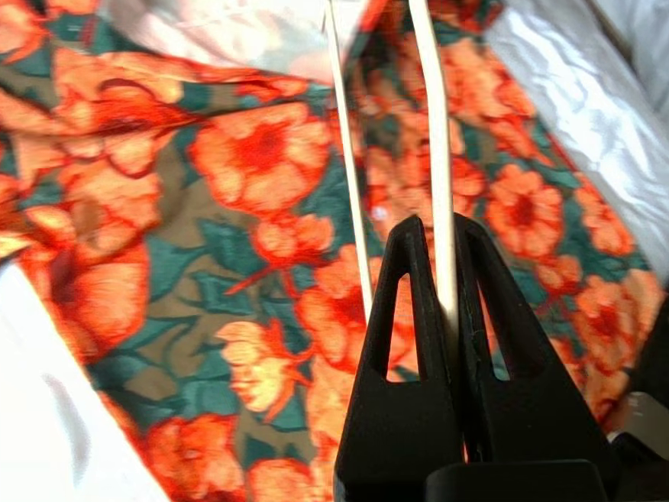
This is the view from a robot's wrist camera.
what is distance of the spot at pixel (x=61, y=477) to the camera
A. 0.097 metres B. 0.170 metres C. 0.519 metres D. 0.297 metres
D
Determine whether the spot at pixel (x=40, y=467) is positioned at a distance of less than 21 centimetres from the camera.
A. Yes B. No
B
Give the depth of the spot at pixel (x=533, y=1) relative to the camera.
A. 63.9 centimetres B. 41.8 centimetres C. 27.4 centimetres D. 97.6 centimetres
A
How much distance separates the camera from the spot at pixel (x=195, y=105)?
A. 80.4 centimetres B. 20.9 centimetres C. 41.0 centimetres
C
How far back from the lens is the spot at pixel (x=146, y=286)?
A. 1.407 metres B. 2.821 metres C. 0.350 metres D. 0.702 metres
C
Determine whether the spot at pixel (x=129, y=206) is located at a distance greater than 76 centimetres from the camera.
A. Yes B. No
B
